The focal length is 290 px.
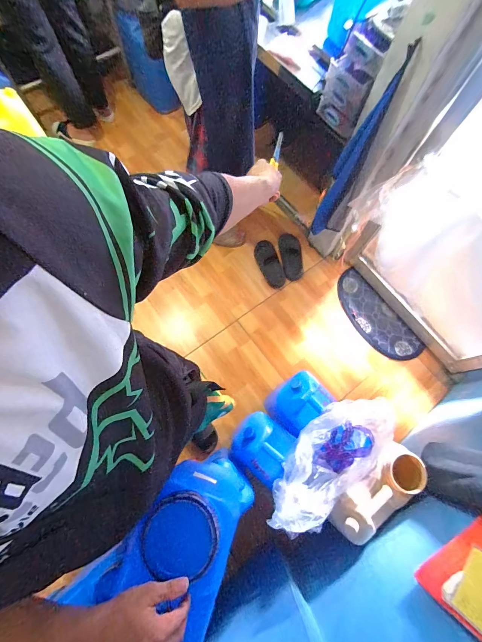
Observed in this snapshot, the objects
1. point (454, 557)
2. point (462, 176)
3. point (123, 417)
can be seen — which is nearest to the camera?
point (123, 417)

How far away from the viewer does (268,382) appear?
131.7 centimetres

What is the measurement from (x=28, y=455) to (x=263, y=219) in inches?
60.94

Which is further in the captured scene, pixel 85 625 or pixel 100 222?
pixel 85 625

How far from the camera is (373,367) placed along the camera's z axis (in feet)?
4.49

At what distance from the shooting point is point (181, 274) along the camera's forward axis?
4.674ft

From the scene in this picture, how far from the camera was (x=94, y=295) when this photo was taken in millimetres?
158

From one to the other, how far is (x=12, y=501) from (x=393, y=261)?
1310 millimetres

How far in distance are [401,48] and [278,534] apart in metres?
1.55

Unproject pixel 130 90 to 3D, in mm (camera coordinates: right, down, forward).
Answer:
(-670, -1404, 1753)

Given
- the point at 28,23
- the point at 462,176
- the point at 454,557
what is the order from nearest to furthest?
the point at 454,557 < the point at 462,176 < the point at 28,23

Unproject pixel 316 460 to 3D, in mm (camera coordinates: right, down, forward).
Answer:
(226, 418, 861)

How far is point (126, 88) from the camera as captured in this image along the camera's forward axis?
1749mm

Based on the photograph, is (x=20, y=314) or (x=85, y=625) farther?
(x=85, y=625)

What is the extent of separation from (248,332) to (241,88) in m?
0.93

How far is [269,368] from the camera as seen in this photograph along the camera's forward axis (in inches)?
52.50

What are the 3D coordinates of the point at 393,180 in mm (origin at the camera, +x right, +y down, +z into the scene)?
(501, -462, 948)

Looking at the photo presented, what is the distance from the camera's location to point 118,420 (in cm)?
24.1

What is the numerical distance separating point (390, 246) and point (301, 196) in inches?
29.23

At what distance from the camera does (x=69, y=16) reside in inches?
53.22

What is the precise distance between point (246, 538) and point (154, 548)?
0.89 meters

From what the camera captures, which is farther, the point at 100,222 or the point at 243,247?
the point at 243,247

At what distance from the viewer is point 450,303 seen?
110.5cm
